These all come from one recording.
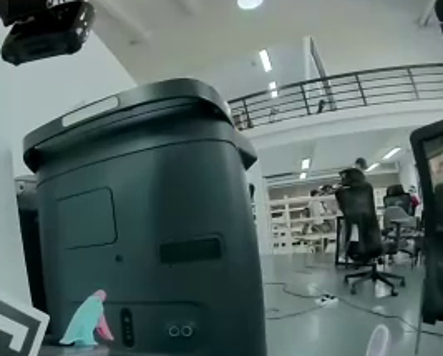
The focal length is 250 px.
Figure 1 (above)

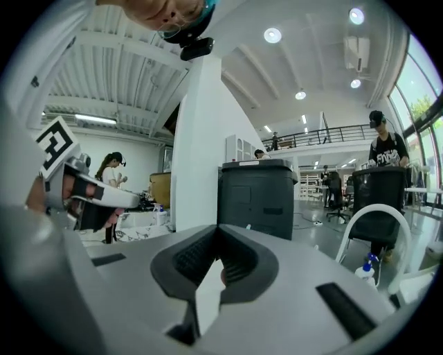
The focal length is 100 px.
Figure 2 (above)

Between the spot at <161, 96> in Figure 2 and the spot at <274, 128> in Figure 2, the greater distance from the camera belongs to the spot at <274, 128> in Figure 2.
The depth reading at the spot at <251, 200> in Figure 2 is 67cm.
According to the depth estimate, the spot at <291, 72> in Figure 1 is 575cm from the camera.
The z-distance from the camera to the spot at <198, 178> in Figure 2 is 67cm.
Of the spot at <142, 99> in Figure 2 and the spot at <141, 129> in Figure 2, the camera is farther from the spot at <141, 129> in Figure 2.
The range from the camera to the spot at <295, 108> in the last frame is 388cm.
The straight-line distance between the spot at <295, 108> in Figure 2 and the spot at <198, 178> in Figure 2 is 584cm.
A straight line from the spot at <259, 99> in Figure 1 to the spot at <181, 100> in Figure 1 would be 554cm long.
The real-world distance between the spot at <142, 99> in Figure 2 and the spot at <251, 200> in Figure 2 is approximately 280cm.
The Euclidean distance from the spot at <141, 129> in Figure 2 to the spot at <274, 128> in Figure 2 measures 617cm.
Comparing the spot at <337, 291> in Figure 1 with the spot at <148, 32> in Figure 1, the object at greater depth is the spot at <148, 32> in Figure 1.
